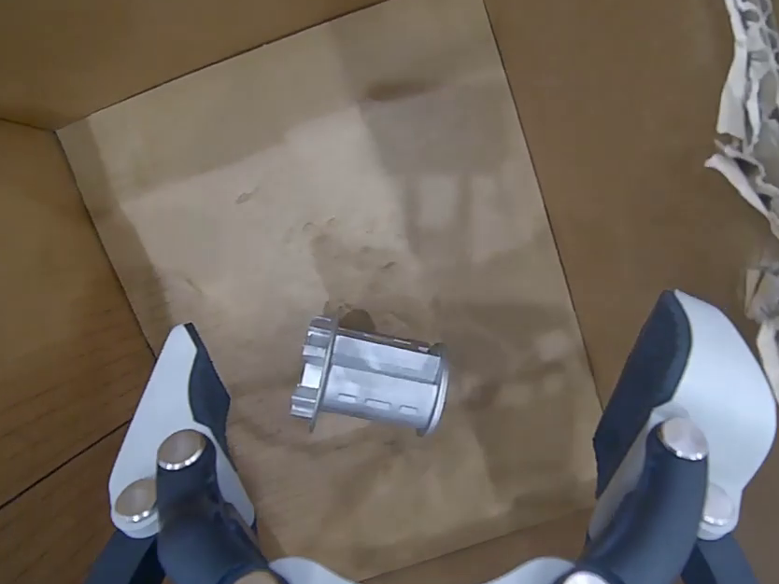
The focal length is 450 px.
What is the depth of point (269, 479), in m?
0.245
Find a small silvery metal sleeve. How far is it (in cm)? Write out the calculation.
Position in the image: (369, 384)
Endpoints: (303, 366), (445, 398)
Apparent size = sqrt((445 - 303)^2 + (398 - 366)^2) = 146 px
Actual size ≈ 6.2 cm
Distance = focal length * actual size / apparent size = 450 * 6.2 / 146 = 19.1 cm
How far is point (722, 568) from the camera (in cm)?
7.4
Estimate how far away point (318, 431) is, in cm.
24.1
